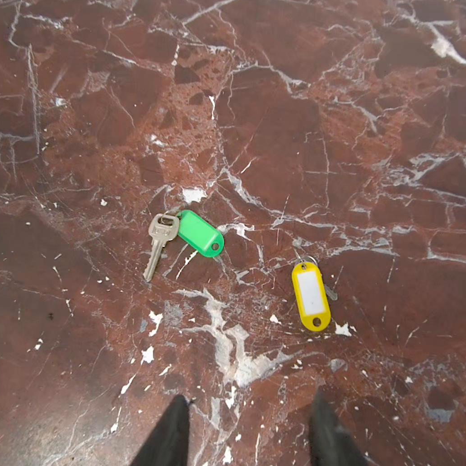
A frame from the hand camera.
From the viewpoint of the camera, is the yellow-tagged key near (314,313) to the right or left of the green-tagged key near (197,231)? right
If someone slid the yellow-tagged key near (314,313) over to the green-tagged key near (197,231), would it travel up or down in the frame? up
